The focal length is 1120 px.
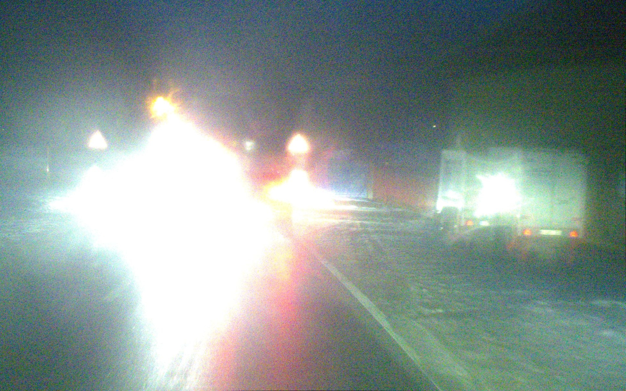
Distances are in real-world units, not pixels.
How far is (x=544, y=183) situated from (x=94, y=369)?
60.6ft

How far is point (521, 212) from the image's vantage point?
86.0 ft

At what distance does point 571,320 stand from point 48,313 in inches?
220

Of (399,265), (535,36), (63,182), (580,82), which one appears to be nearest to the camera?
(399,265)

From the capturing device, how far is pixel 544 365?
28.0 ft

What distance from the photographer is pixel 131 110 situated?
52548 mm

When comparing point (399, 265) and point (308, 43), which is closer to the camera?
point (399, 265)

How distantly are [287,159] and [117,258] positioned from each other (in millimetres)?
9236

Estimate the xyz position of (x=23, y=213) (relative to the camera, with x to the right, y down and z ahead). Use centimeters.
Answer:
(-897, 70, 3489)

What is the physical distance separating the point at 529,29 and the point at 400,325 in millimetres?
22251

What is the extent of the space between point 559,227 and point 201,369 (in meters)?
18.4

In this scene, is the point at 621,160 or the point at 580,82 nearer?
the point at 621,160

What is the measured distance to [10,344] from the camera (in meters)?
10.0

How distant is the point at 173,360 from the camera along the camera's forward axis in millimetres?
9426

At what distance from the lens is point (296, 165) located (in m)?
53.3

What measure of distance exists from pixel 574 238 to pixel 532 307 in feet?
44.7

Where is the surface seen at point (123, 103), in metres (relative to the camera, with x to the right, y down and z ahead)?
(-8.79, -4.09, 52.39)

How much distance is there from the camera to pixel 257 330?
1111cm

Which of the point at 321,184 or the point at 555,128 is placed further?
the point at 321,184

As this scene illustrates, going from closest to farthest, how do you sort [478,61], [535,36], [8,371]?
[8,371]
[535,36]
[478,61]

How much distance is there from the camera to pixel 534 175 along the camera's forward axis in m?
25.7

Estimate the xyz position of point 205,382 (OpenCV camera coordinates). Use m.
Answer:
(-0.79, 1.43, 8.40)

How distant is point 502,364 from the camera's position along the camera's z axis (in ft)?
28.2
